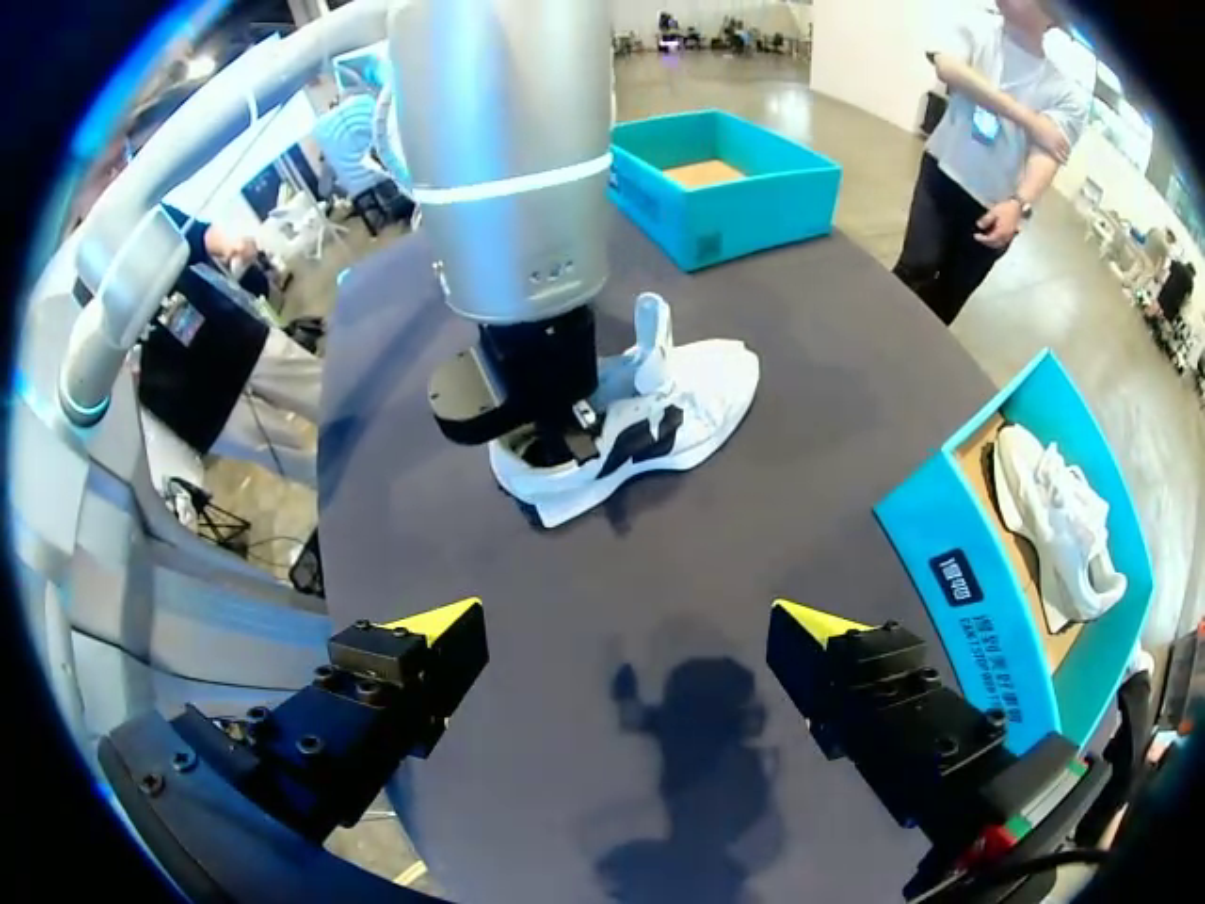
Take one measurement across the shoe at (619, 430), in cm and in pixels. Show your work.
Physical size ≈ 25.5 cm
Opposite edges: (535, 513), (713, 339)
Size in pixels = √((713 - 535)² + (513 - 339)²) = 249 px
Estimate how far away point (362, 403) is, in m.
0.52
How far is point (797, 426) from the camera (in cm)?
41.1
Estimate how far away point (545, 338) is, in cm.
21.6
